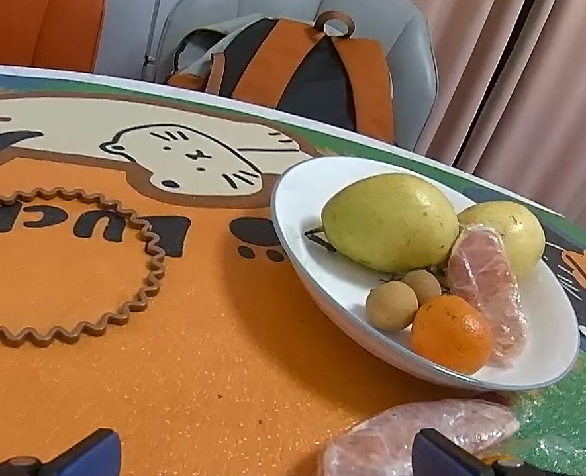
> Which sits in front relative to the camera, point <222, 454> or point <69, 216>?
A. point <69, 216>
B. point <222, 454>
B
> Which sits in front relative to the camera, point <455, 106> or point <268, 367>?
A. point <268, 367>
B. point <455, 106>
A
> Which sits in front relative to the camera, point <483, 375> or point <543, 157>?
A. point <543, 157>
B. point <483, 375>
B
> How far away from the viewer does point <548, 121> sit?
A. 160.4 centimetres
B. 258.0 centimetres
A
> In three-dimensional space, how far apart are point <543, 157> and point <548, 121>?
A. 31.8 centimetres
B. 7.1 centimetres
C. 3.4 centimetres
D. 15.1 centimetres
D
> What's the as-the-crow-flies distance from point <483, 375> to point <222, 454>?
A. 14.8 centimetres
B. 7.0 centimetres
A
